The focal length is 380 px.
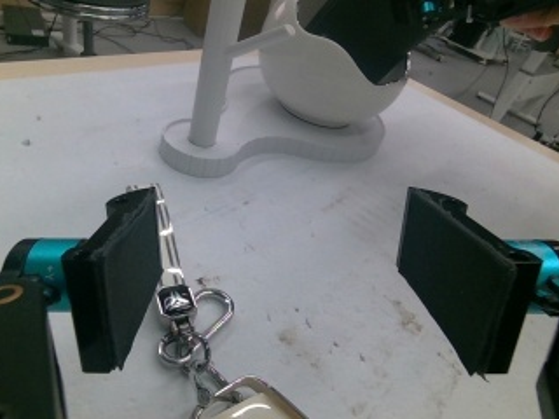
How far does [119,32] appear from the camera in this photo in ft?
6.844

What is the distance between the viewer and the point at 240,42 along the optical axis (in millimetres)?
222

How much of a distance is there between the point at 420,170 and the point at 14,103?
1.135 feet

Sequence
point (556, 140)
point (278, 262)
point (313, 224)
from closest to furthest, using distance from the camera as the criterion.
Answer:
point (278, 262) < point (313, 224) < point (556, 140)

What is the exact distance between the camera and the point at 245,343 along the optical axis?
176mm

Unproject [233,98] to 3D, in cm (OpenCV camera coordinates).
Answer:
(-4.3, -10.1, 34.4)

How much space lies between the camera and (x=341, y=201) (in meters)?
0.290

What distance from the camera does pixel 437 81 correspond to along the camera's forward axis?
309.6 cm

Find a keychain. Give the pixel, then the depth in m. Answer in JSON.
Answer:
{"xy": [182, 315], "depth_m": 0.161}

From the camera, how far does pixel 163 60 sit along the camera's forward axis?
426mm

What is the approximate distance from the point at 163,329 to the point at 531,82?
2.884m

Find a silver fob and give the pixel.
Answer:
(252, 407)

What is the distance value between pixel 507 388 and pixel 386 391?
0.071 m

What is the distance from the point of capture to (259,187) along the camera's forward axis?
27.2 cm

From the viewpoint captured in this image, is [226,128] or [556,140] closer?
[226,128]

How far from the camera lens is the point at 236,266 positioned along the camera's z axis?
0.210 meters

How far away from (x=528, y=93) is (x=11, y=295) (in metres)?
3.051

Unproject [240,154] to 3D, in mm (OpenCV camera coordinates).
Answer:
(-30, -41, 284)

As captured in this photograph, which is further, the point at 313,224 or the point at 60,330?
the point at 313,224
